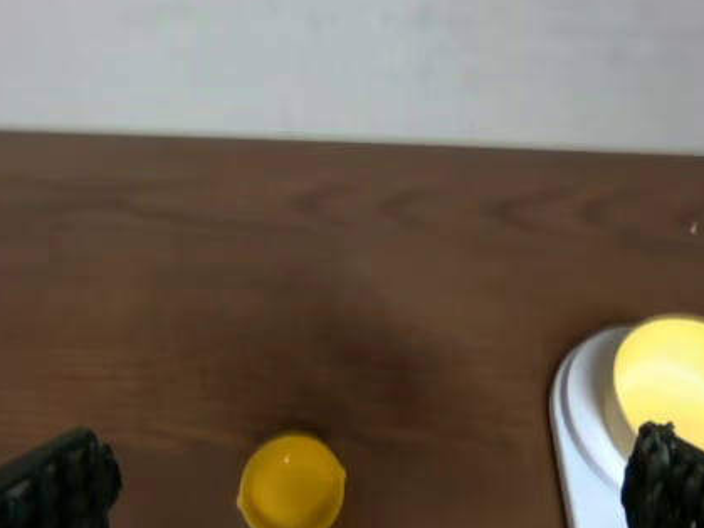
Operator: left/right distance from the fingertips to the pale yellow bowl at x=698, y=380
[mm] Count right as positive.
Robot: +232
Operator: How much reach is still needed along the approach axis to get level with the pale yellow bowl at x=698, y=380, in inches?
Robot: 9.6
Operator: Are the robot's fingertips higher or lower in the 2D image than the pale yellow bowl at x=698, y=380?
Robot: Lower.
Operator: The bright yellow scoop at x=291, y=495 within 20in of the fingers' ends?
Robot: Yes.
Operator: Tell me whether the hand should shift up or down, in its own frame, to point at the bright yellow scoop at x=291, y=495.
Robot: down
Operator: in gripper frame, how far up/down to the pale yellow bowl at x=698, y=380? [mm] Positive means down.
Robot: +171
